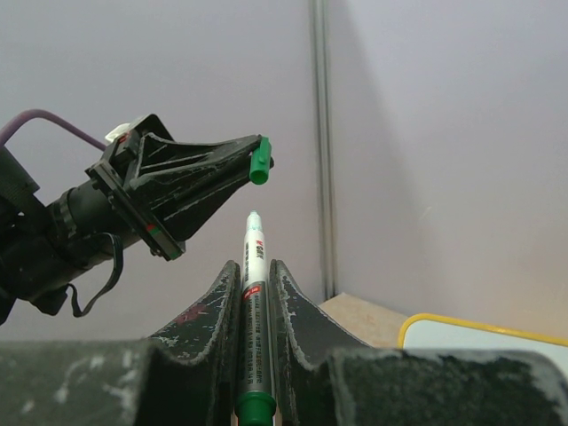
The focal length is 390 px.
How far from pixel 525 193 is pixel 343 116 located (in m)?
0.413

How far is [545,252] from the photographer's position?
2.141ft

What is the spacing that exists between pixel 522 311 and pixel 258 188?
1.822 ft

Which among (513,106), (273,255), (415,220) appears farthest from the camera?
(273,255)

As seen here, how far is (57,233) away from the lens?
0.853 ft

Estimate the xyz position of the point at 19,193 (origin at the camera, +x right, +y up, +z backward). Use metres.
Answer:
(-0.179, 0.014, -0.251)

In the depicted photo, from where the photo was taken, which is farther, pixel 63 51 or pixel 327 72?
pixel 327 72

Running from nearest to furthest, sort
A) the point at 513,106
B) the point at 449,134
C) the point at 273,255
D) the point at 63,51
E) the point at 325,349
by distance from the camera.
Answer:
the point at 325,349 → the point at 63,51 → the point at 513,106 → the point at 449,134 → the point at 273,255

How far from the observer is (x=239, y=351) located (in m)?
0.108

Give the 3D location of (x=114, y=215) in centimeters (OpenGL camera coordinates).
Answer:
(-11.4, -0.1, -25.4)

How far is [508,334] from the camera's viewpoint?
352 mm

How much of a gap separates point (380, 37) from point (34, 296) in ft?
2.538

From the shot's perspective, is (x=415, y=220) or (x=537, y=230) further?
(x=415, y=220)

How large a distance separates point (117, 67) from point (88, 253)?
0.464 metres

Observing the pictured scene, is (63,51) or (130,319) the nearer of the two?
(63,51)

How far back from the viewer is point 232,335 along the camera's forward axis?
94mm

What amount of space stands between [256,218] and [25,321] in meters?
0.565

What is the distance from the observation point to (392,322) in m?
0.851

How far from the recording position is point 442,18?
2.296 ft

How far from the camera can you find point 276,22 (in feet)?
2.701

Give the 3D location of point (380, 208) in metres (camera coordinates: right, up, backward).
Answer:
(0.217, 0.011, -0.881)

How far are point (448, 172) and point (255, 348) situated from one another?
726 millimetres

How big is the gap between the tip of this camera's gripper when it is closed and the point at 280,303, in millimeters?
46

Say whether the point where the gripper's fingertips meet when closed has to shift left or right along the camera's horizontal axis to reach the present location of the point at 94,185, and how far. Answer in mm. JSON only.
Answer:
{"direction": "left", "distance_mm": 110}

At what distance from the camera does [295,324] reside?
0.292 ft

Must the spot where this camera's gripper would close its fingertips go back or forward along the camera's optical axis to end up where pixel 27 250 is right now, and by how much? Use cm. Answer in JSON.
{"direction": "forward", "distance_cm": 10.6}

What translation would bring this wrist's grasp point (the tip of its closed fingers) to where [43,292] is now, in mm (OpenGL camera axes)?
(-166, -37, -123)
